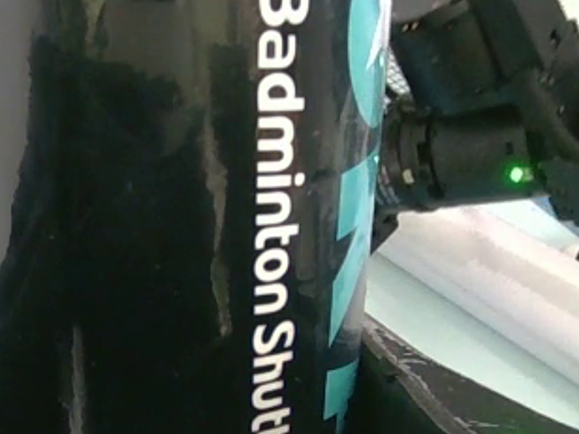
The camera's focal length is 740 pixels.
Between the surface at [132, 397] and the surface at [484, 327], which is at greater depth?
The surface at [484, 327].

Estimate depth: the surface at [42, 136].
3.0 inches.

What's the distance between the surface at [138, 235] and the surface at [132, 397]?
0.8 inches.

How far into the scene is the surface at [506, 421], counting from the camera?
3.6 inches.

I'd like the distance from the camera to the surface at [62, 433].
3.6 inches.

Work out how far the surface at [572, 62] is from the camera's viewpoint.
13.1 inches.

Depth reading at the surface at [138, 235]?
3.2 inches.

